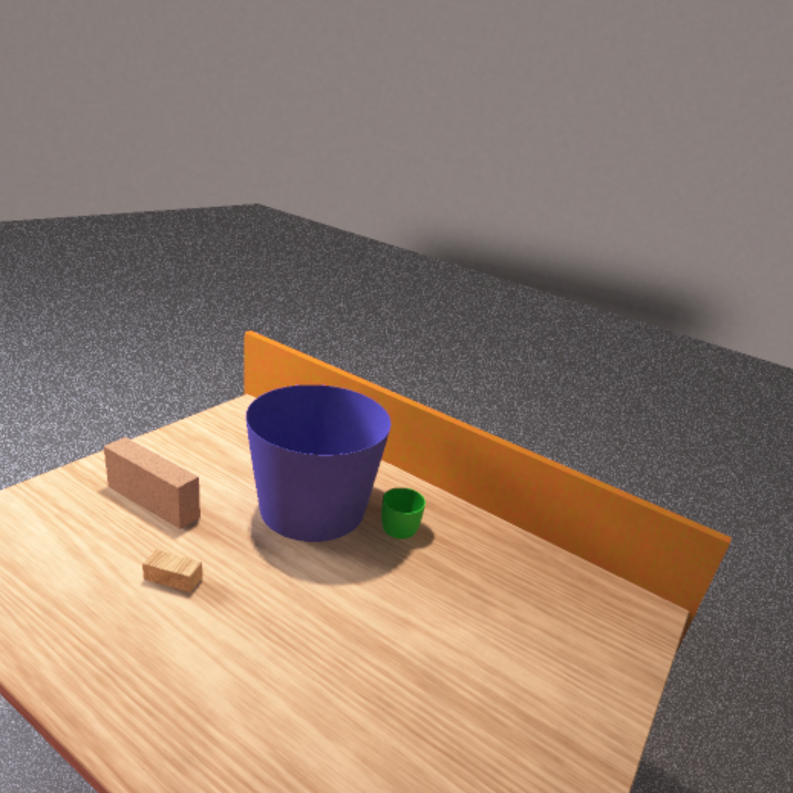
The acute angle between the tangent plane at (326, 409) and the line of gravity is 7 degrees.
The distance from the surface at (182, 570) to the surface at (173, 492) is 15.8 centimeters.
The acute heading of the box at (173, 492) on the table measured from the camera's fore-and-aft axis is 61 degrees.
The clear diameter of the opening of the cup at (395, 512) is 7.8 centimeters.
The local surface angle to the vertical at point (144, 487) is 0 degrees.
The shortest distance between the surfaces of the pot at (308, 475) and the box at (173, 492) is 9.3 centimeters.
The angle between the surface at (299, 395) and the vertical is 6 degrees.
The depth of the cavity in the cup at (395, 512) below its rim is 6.5 centimeters.
